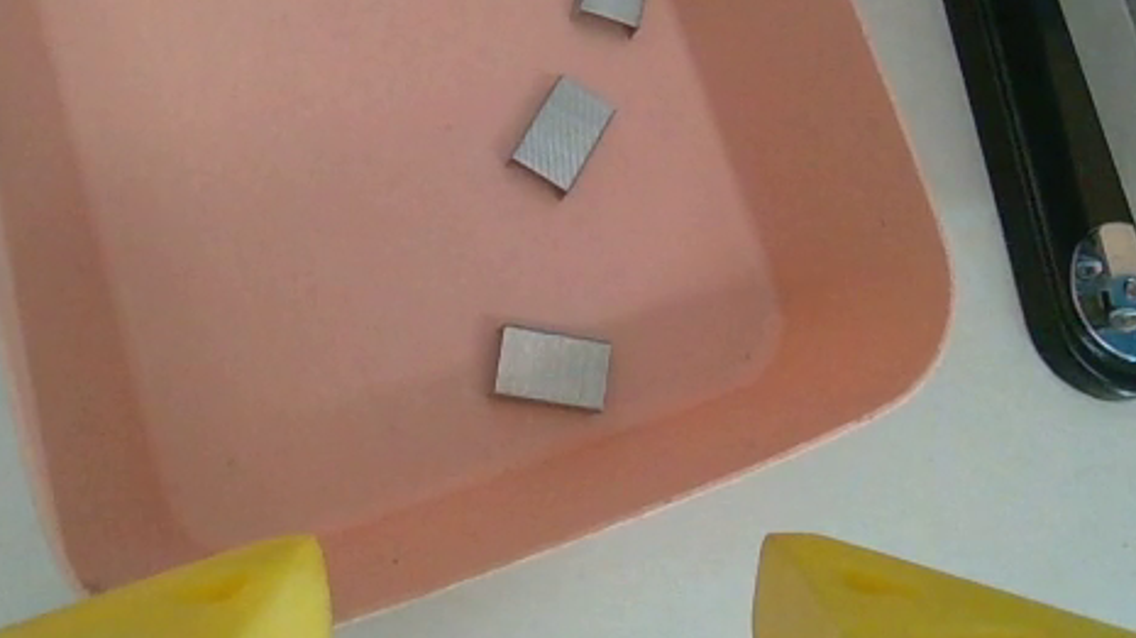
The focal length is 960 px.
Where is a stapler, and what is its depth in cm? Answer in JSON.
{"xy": [966, 8], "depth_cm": 20.6}
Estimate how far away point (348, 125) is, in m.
0.174
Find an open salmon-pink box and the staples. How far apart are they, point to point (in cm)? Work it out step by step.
Open salmon-pink box: pixel (284, 130), depth ≈ 17.2 cm
Staples: pixel (550, 365), depth ≈ 16.6 cm
Difference in the image plane ≈ 6.3 cm
Depth difference = 17.2 - 16.6 = 0.6 cm
Distance = √(difference in the image plane² + depth difference²) = √(6.3² + 0.6²) = 6.3 cm
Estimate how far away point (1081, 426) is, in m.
0.193
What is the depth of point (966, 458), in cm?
18.6
